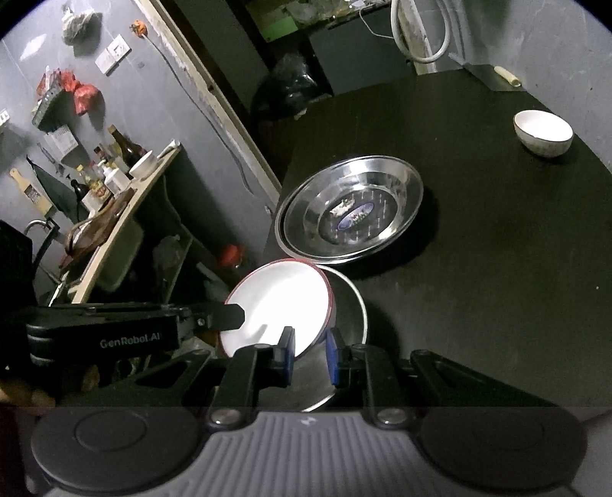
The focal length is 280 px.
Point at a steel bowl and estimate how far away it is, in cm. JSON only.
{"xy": [358, 204], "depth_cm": 32.4}
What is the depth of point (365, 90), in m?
0.57
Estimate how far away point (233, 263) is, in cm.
133.0
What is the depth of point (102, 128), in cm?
91.4
